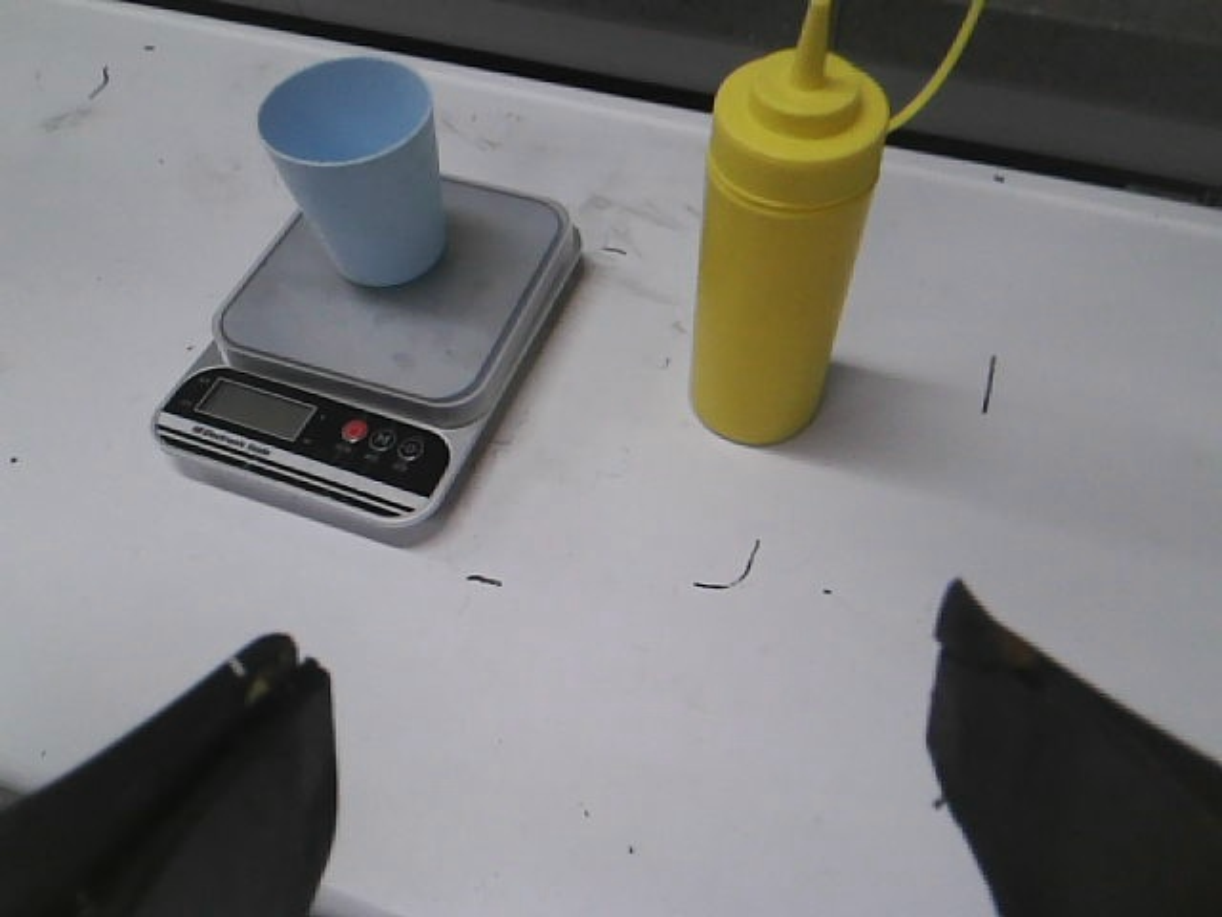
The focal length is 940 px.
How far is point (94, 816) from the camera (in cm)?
7.5
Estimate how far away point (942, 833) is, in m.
0.34
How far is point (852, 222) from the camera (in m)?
0.34
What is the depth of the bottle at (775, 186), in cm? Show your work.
Real size ~ 6.4 cm
Endpoints: (706, 158), (865, 224)
Apparent size = sqrt((865 - 706)**2 + (224 - 158)**2) = 172 px
Depth = focal length * real size / apparent size = 940 * 6.4 / 172 = 35.0 cm
